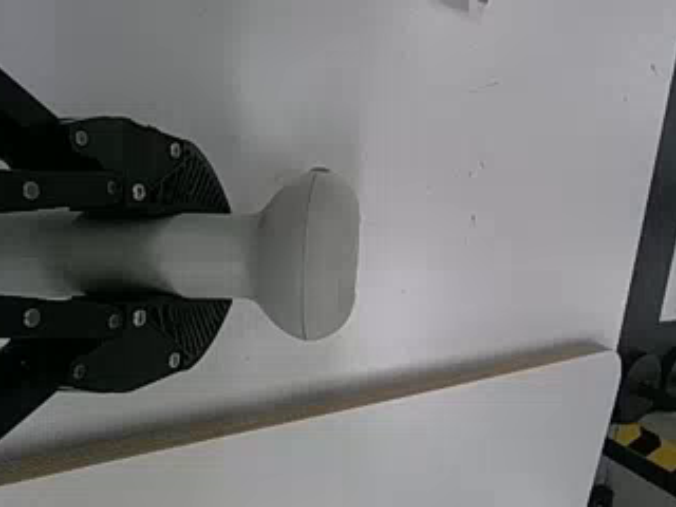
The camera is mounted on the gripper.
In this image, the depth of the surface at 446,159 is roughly 28.7 centimeters.
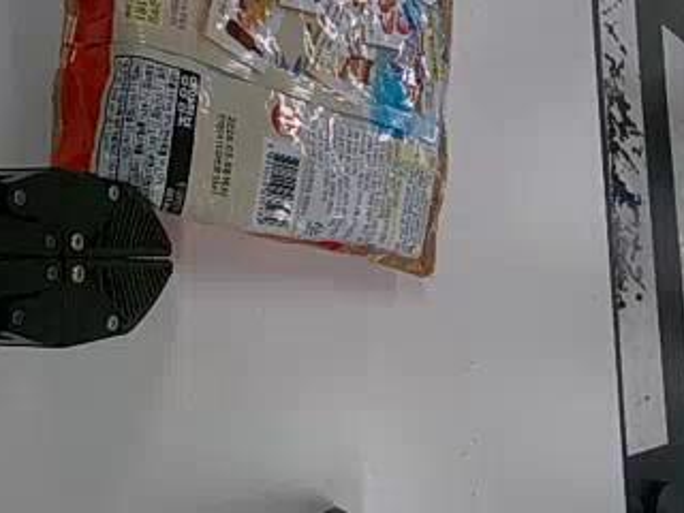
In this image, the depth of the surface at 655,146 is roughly 250.4 centimeters.
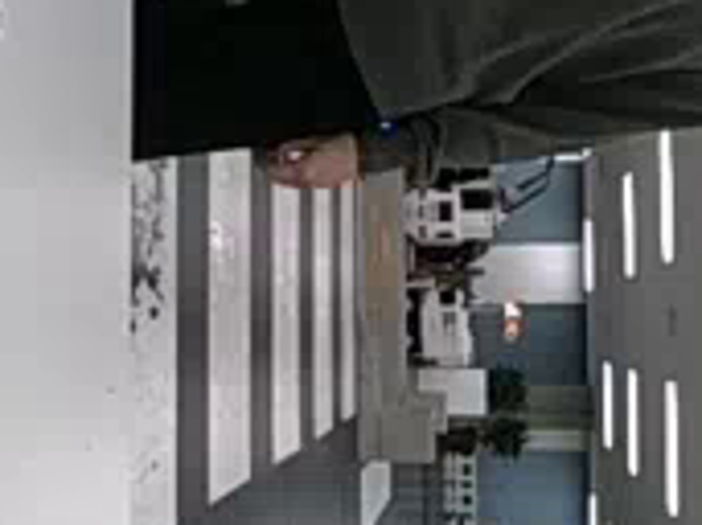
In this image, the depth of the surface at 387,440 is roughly 668.0 centimeters.
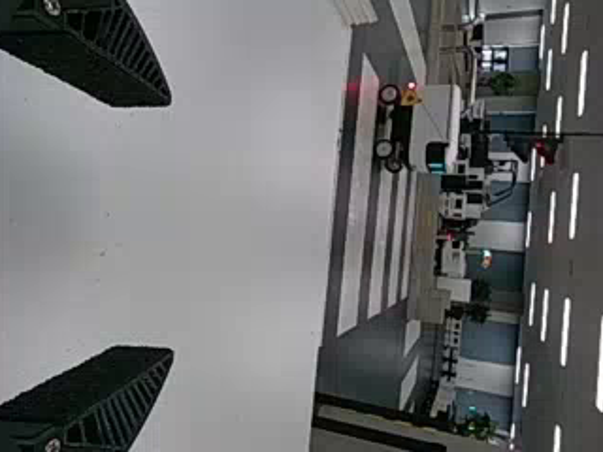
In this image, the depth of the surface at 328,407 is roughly 277.9 centimeters.
